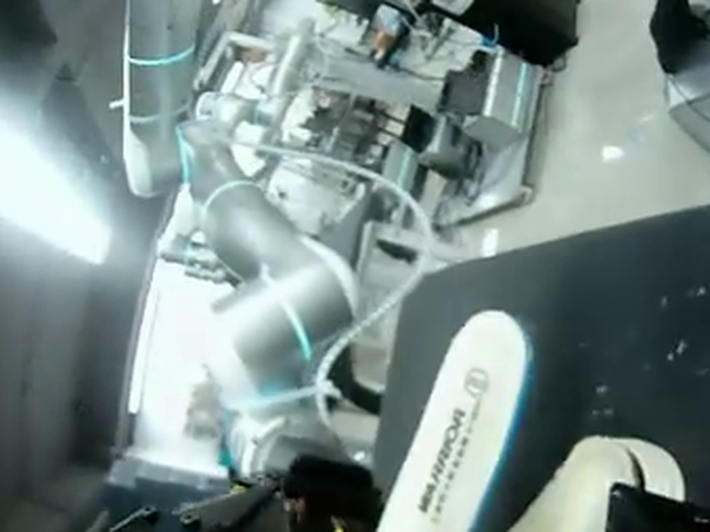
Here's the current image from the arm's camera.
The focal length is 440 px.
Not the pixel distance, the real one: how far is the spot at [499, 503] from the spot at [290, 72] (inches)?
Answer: 70.5 inches
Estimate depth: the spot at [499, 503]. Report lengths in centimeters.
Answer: 35.0 centimeters
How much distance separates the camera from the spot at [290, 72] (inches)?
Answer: 68.6 inches
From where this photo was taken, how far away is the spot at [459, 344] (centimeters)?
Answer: 20.1 centimeters
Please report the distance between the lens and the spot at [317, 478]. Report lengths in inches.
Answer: 10.5 inches
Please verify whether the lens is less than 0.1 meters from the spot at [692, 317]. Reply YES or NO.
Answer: NO
